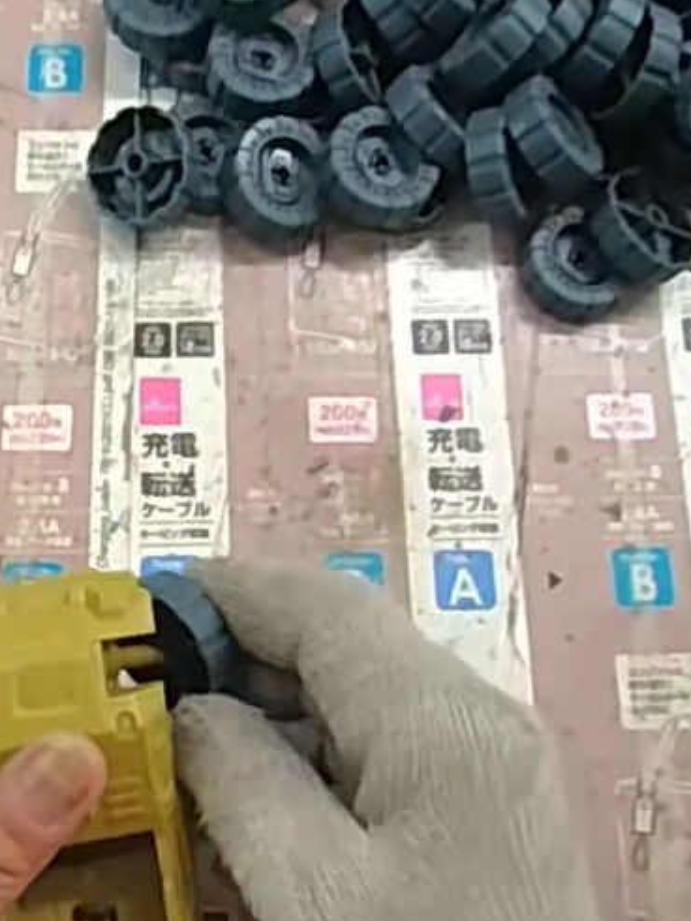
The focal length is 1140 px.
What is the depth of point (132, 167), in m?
0.376
